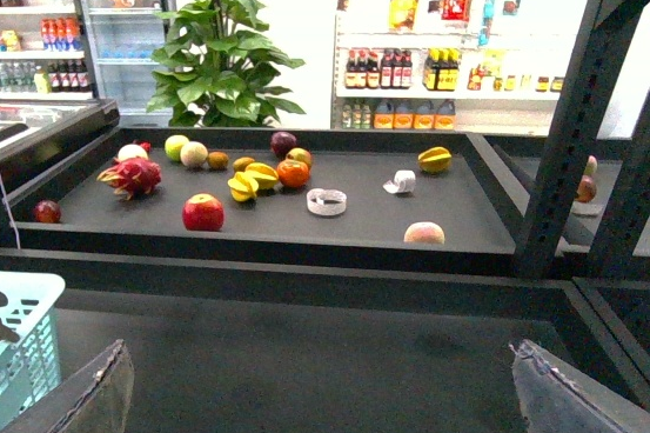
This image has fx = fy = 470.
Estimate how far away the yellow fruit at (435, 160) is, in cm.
134.9
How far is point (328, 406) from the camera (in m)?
0.631
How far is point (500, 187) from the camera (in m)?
1.085
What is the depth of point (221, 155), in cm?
138.5
